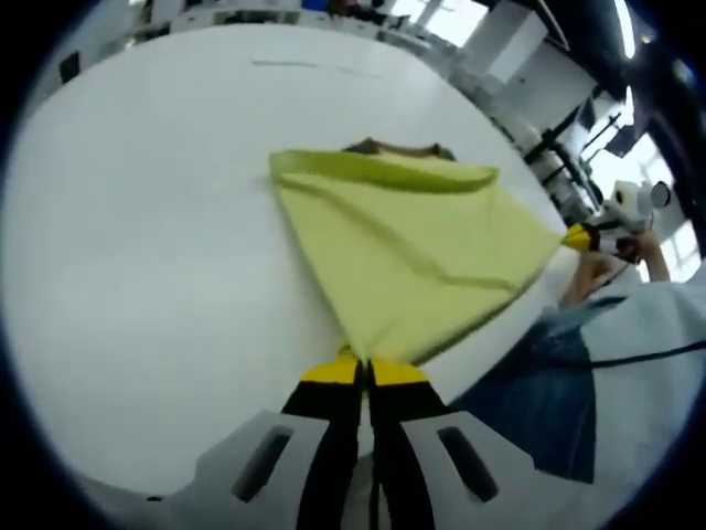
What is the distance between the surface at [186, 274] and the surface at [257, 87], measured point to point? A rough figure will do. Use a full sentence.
A string stretched from the surface at [186, 274] to the surface at [257, 87] would measure 29 cm.
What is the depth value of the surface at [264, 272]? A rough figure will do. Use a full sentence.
From the viewpoint of this photo, the surface at [264, 272] is 15 cm away.
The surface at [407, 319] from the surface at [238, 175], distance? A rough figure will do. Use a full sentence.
Going straight from the surface at [407, 319] to the surface at [238, 175] covers 18 cm.
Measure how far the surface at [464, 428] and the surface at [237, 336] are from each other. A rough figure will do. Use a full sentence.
From the surface at [464, 428] to the surface at [237, 336] it is 13 cm.
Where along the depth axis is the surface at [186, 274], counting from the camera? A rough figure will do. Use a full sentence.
The surface at [186, 274] sits 13 cm from the camera.
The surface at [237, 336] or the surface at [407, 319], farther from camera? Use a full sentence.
Seen from the camera, of the surface at [237, 336] and the surface at [407, 319] the further one is the surface at [407, 319].
